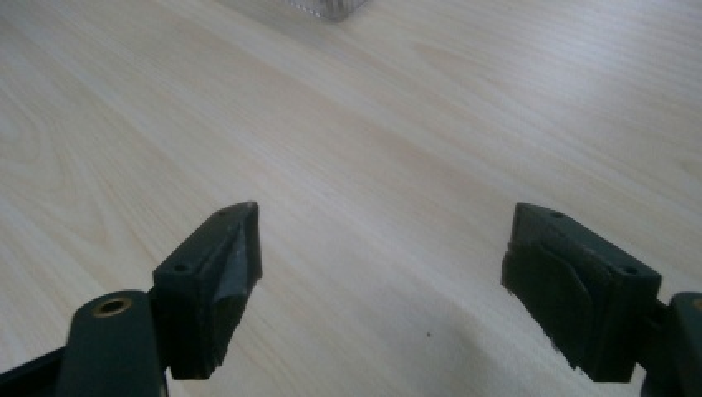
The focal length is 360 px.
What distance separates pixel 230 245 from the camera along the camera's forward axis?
79mm

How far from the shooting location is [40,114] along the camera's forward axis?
208 millimetres

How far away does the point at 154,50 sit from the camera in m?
0.23

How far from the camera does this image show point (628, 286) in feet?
0.21

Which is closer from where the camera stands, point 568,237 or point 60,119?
point 568,237

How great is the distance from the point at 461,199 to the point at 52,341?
0.18 meters

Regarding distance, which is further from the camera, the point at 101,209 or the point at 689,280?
the point at 101,209

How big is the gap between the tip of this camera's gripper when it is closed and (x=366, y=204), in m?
0.05

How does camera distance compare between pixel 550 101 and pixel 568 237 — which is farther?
pixel 550 101

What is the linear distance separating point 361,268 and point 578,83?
153mm

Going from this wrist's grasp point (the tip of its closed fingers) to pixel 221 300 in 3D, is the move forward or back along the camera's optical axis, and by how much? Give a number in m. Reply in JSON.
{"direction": "back", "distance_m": 0.039}

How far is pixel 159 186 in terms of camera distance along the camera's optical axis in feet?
0.57

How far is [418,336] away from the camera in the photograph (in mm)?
132

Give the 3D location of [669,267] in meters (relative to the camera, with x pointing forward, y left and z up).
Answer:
(0.138, -0.124, -0.026)

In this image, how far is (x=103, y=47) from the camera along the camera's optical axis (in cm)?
23.8

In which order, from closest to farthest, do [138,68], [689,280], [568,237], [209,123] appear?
1. [568,237]
2. [689,280]
3. [209,123]
4. [138,68]

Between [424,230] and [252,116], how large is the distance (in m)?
0.11

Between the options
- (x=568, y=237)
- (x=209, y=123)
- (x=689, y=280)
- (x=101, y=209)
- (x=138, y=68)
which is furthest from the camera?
(x=138, y=68)

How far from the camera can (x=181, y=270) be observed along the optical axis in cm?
6.7

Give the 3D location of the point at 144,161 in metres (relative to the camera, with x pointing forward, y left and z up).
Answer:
(0.184, 0.105, 0.020)

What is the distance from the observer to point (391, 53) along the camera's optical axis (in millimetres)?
211

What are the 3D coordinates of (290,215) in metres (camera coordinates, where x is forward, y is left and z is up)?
(0.161, 0.026, -0.007)

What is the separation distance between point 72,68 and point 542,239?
0.926 ft

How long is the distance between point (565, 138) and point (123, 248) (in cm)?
21.1

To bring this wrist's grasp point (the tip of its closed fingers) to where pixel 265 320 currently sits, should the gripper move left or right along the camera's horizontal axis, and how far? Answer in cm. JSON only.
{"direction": "left", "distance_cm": 4.1}

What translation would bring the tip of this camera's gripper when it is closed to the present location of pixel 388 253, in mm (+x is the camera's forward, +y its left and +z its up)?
(37, -7, -14)

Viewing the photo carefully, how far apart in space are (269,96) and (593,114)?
0.17 m
